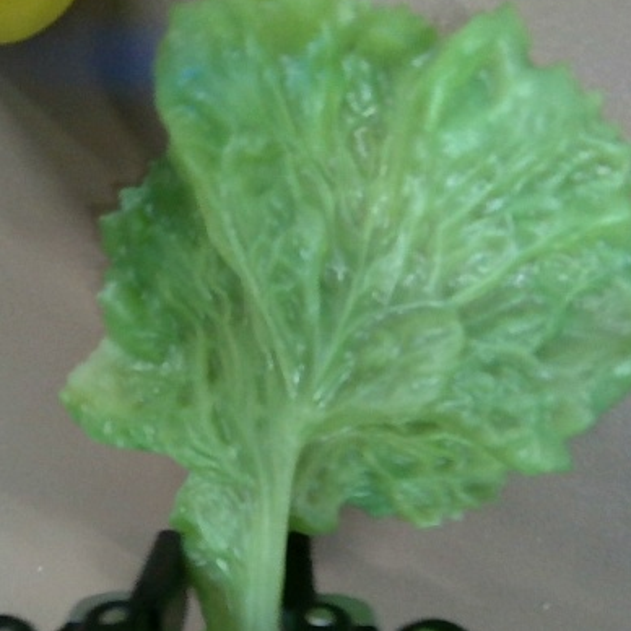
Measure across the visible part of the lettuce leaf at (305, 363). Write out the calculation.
Actual size ≈ 10.0 cm
Edge pixels: (103, 316), (586, 428)
Size in the image = √((586 − 103)² + (428 − 316)²) = 496 px
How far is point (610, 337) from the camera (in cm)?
12.5
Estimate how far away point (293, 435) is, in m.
0.116
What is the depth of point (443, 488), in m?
0.136
